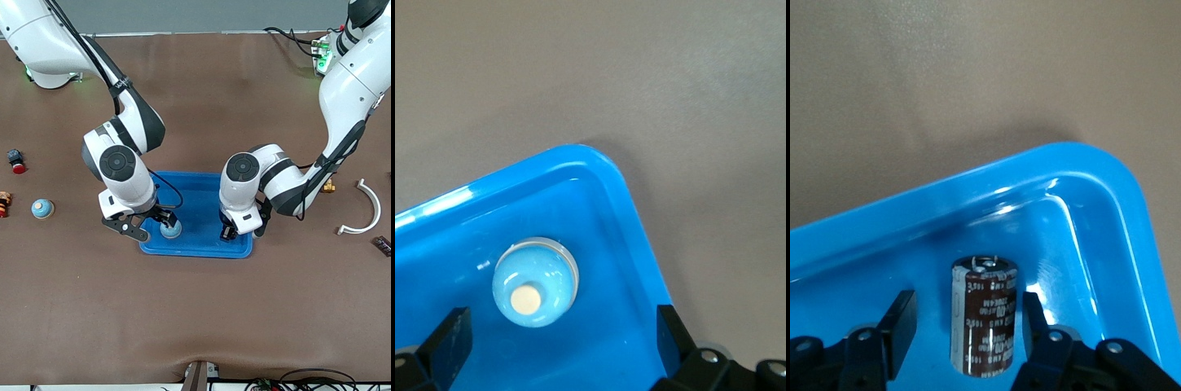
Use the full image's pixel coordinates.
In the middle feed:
Prompt: I'd like the distance from the camera to the blue bell near column 531, row 281.
[A] 63.6 cm [B] 20.9 cm [C] 36.5 cm
Response: B

Prompt: From where this photo was taken, how far away is the surface at column 664, row 306?
[A] 4.9 cm [B] 14.2 cm [C] 8.4 cm [D] 2.9 cm
Response: B

Prompt: Taking depth into account, what's the distance between the surface at column 590, row 338 and the blue bell near column 531, row 281?
[A] 5.4 cm [B] 8.3 cm
Response: B

Prompt: How far away from the viewer does the surface at column 466, row 305 sit?
[A] 15.5 cm [B] 41.1 cm [C] 25.3 cm [D] 9.5 cm
Response: C

Prompt: What's the distance from my viewpoint to the surface at column 751, row 161?
[A] 23.5 cm [B] 55.3 cm [C] 36.1 cm [D] 15.3 cm
Response: A

Prompt: depth of the surface at column 590, row 338
[A] 14.9 cm [B] 25.3 cm
Response: B

Prompt: Can you measure the surface at column 466, row 305 to the surface at column 751, row 161?
[A] 24.9 cm [B] 17.6 cm
Response: A

Prompt: Tell me the distance between the camera and the surface at column 699, row 60.
[A] 41.5 cm [B] 22.9 cm [C] 12.6 cm
Response: B

